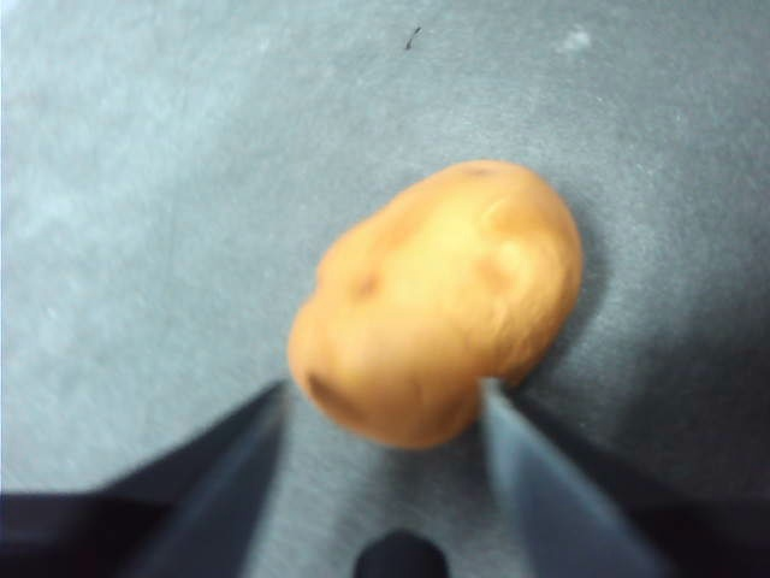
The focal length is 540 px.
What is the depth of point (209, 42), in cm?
29.5
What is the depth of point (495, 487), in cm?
15.1
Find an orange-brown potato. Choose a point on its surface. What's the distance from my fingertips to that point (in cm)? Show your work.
Where the fingertips would meet: at (394, 392), depth: about 13.4 cm
Orange-brown potato: at (450, 289), depth: about 12.2 cm
Forward = object depth - fingertip depth = 12.2 - 13.4 = -1.2 cm
Right of the fingertips: about 1.3 cm
Down from the fingertips: about -2.5 cm
Distance = sqrt(forward^2 + right^2 + down^2) = sqrt((-1.2)^2 + 1.3^2 + (-2.5)^2) = 3.1 cm
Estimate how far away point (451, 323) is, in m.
0.12
